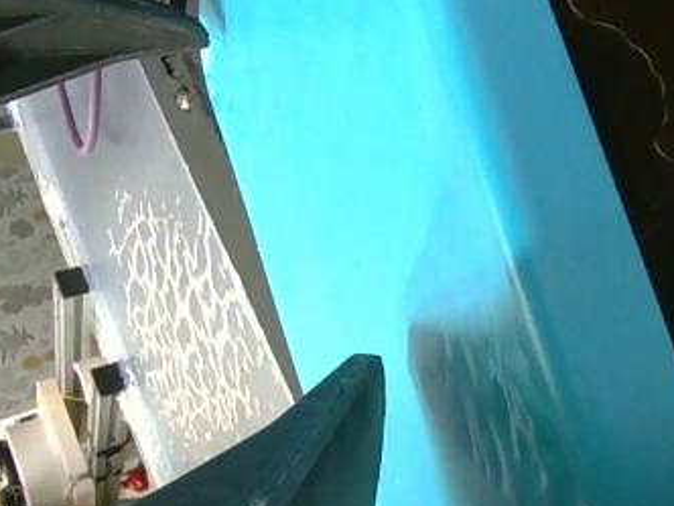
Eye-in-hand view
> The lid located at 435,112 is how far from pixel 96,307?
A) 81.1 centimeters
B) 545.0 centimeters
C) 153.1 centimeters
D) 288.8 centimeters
A) 81.1 centimeters
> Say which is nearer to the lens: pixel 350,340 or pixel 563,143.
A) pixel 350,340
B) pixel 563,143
B) pixel 563,143
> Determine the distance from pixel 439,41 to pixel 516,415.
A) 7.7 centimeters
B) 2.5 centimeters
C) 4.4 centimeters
C) 4.4 centimeters
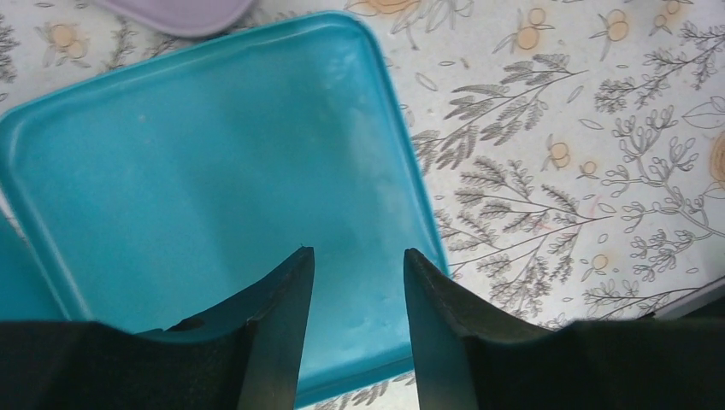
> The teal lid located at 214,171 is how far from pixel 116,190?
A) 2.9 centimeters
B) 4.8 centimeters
B) 4.8 centimeters
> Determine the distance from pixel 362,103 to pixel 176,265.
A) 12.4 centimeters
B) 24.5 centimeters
A) 12.4 centimeters
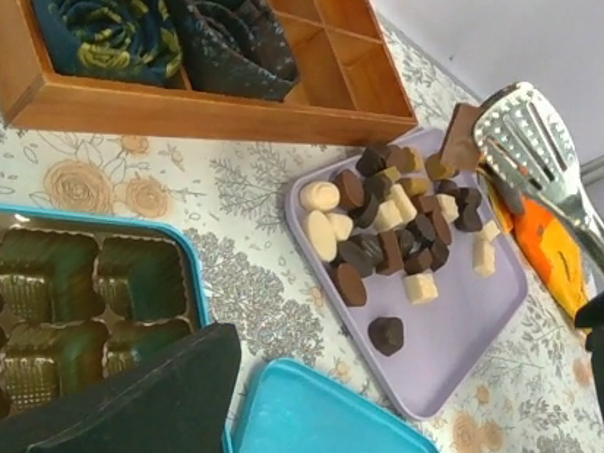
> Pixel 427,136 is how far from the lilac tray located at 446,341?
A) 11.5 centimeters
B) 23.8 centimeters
B) 23.8 centimeters
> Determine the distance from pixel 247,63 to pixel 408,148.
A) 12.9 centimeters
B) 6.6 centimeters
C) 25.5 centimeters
C) 25.5 centimeters
